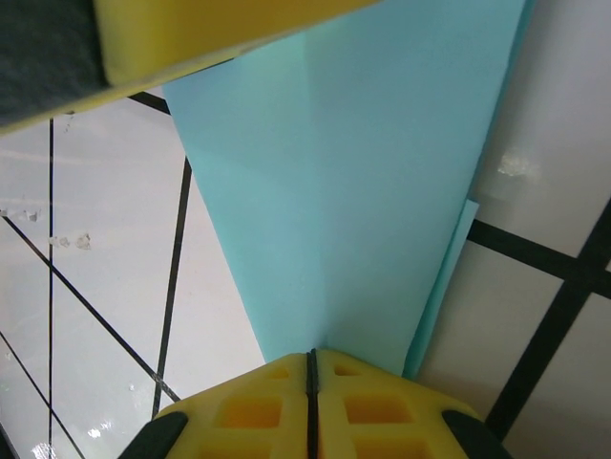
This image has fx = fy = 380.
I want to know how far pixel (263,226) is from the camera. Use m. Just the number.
0.096
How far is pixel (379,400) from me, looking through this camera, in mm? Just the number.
70
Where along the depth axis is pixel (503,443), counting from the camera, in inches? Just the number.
2.8
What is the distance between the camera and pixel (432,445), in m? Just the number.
0.055
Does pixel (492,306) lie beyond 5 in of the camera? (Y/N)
N
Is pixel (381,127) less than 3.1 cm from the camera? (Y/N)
N
